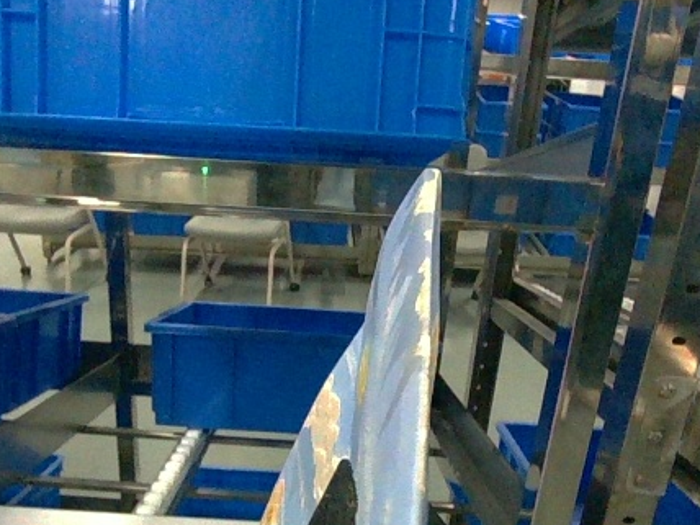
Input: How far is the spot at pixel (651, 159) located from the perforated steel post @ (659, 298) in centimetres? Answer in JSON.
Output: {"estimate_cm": 13.4}
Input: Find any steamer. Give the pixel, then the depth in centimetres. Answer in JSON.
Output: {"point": null, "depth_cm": null}
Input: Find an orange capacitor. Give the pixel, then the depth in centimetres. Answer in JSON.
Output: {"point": null, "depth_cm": null}
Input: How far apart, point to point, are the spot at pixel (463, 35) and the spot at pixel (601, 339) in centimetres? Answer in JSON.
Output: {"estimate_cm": 27.7}
